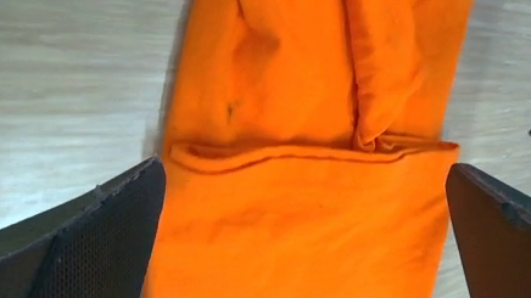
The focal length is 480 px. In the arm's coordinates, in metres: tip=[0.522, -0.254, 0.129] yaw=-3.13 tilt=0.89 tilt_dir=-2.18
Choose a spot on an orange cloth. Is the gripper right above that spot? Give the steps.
Orange cloth: at (303, 225)
Going straight down, the gripper lands at: (190, 116)
Error right in the image ≈ 0.059 m
Error up in the image ≈ -0.069 m
Image right, in the arm's axes = (cos(yaw), sin(yaw)) = (cos(-3.13), sin(-3.13)) = (-1.000, -0.012)
Image up, in the arm's axes = (-sin(yaw), cos(yaw)) = (0.012, -1.000)
Move = error right · image right + error up · image up = 0.059 · (-1.000, -0.012) + (-0.069) · (0.012, -1.000) = (-0.060, 0.068) m
Goal = tip + move = (0.522, -0.254) + (-0.060, 0.068) = (0.462, -0.186) m
Length of the move = √((-0.060)² + 0.068²) = 0.091 m
Lined up (within 0.02 m)? 0.091 ≥ 0.02, so no
